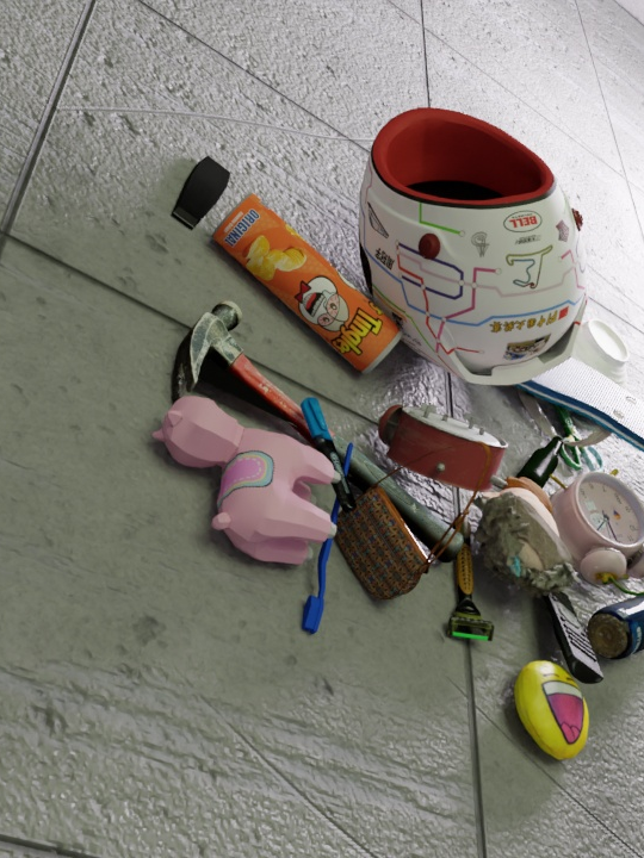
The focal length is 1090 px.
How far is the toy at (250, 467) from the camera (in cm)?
90.7
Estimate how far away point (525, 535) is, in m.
1.073
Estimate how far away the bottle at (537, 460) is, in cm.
126.4
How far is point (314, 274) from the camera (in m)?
1.100
